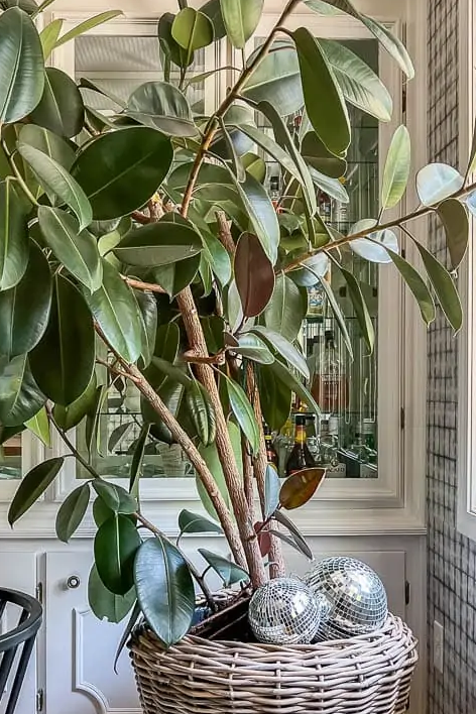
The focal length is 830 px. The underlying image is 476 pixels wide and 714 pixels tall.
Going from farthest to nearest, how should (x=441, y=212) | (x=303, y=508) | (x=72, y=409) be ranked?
1. (x=303, y=508)
2. (x=72, y=409)
3. (x=441, y=212)

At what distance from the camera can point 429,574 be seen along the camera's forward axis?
7.71 feet

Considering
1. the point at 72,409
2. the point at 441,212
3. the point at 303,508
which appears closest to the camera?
the point at 441,212

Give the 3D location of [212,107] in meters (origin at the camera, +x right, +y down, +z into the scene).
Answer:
(-0.07, -0.71, 2.43)

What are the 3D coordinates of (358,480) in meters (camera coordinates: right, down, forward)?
(0.35, 0.36, 2.39)

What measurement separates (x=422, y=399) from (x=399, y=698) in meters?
0.93

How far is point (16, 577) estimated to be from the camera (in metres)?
2.33

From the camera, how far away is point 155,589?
1610 millimetres

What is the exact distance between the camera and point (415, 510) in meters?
2.37

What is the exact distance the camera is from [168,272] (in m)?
1.52

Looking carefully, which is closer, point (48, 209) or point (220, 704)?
point (48, 209)

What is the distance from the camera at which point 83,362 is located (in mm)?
1310

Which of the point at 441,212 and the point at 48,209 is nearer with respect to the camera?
the point at 48,209

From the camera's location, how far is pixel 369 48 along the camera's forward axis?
2.48 meters

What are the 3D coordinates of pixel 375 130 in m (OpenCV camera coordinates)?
(0.40, -0.65, 2.48)

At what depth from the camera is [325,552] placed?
2.36 metres

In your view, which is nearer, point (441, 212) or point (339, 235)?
point (441, 212)

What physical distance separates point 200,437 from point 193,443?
0.06 meters

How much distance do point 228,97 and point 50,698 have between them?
174 cm

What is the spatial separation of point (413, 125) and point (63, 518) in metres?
1.46

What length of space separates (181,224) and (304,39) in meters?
0.36

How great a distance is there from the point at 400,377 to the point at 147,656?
113 centimetres

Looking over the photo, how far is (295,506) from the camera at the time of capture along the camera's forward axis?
5.77 ft
